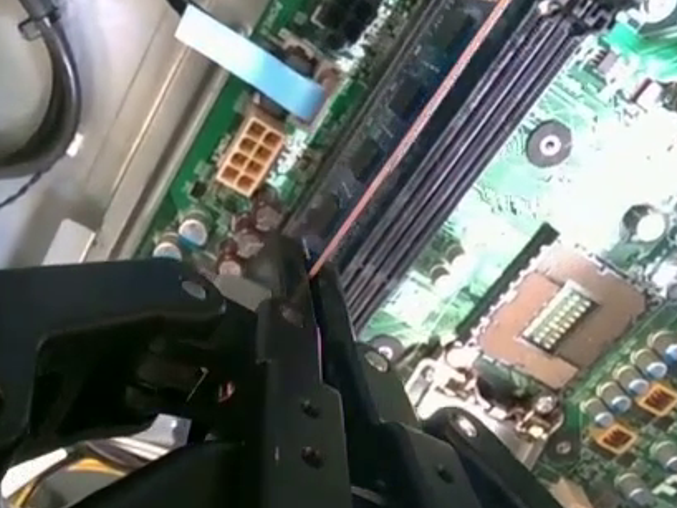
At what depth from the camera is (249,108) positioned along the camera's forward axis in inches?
6.29

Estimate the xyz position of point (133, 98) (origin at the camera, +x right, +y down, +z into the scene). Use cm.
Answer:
(-5.6, -4.2, 17.5)

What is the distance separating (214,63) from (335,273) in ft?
0.211

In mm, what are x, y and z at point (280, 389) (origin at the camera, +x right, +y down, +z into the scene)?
(-8, 20, 93)

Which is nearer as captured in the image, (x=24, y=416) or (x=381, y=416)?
(x=24, y=416)

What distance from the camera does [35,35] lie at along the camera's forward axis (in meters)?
0.156

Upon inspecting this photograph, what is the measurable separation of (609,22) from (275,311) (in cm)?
9.8

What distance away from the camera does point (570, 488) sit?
0.225m

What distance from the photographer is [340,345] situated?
0.128m

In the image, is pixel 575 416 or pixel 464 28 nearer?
pixel 464 28

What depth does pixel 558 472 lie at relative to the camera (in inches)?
8.97

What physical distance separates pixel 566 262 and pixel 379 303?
0.054 metres

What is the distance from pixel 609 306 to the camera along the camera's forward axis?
20.0cm

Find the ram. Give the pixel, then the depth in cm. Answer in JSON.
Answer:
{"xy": [406, 134], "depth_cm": 16.7}

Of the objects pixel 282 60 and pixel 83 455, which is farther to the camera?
pixel 83 455

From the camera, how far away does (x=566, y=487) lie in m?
0.226

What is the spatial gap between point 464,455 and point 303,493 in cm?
4.3

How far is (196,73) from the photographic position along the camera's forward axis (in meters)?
0.171
